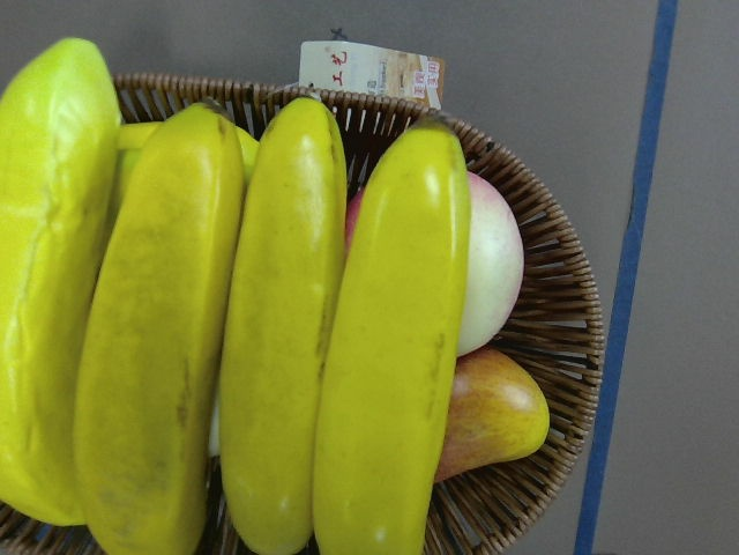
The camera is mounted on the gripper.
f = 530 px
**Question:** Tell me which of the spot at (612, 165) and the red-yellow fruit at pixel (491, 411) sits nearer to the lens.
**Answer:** That's the red-yellow fruit at pixel (491, 411).

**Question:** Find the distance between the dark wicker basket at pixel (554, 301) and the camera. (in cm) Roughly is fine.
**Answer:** Depth: 25 cm.

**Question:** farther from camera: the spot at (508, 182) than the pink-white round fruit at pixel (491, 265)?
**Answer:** yes

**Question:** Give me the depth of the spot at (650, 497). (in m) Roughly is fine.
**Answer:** 0.29 m.

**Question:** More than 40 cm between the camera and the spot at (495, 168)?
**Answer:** no

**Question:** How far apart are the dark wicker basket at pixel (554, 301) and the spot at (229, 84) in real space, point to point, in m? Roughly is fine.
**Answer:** Roughly 0.18 m in a straight line.

